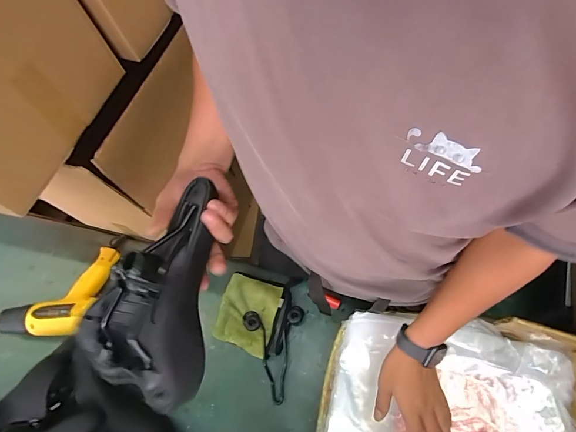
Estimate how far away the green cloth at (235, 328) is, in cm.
73.6
